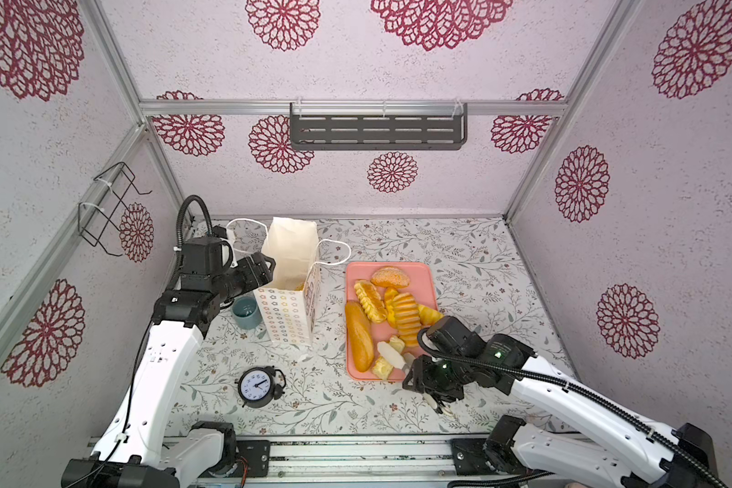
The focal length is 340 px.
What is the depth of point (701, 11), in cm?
63.0
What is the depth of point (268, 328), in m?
0.867
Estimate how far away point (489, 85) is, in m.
0.920
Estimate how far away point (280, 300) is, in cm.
75.8
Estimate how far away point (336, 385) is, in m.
0.860
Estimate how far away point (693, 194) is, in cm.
64.7
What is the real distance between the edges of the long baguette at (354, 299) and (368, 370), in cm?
19.3
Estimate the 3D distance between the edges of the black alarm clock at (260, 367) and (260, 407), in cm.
9.2
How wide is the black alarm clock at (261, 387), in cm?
11.0
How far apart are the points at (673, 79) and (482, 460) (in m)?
0.881
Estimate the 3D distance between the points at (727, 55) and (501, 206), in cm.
68.7
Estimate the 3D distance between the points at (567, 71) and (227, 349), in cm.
116.8
